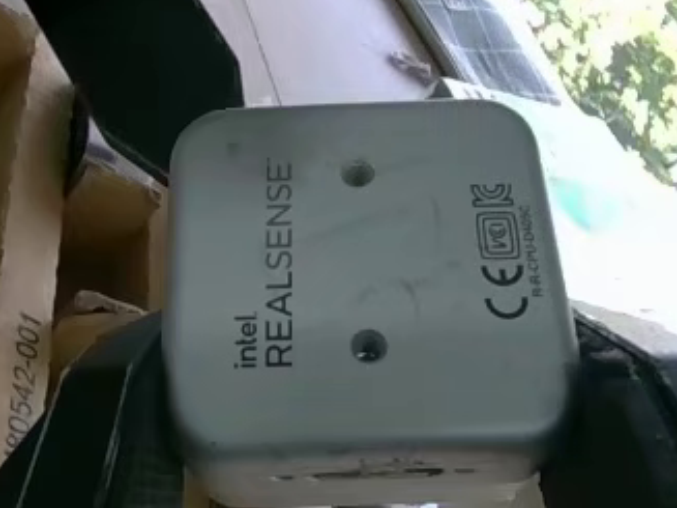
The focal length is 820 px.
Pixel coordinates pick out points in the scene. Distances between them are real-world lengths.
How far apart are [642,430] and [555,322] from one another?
0.66 inches

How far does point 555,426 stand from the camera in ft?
0.271

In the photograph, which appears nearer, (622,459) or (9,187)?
(622,459)

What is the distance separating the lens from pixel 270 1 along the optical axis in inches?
18.68

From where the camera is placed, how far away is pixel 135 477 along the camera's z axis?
7.3 cm

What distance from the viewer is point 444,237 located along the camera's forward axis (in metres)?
0.091

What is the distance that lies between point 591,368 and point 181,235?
46 millimetres

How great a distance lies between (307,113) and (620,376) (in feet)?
0.152

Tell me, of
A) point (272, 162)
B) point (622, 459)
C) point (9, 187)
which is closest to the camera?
point (622, 459)

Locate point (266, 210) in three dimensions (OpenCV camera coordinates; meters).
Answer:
(-0.008, -0.005, 0.092)

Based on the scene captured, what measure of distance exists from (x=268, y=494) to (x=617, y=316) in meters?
0.045

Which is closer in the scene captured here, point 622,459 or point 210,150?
point 622,459

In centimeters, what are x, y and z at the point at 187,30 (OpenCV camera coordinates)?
(-2.9, -4.2, 15.3)

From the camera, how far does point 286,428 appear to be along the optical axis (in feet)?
0.268

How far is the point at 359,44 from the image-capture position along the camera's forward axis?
52.7 cm

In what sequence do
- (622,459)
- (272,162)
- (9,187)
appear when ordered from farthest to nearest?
(9,187) > (272,162) > (622,459)

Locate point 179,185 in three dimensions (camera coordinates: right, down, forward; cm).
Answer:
(-1.9, -0.8, 9.5)

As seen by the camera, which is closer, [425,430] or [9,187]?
[425,430]

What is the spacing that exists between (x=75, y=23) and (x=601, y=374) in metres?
0.120

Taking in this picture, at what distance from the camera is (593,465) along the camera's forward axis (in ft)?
0.268

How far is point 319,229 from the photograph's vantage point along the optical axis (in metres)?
0.091

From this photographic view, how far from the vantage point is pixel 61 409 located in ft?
0.250
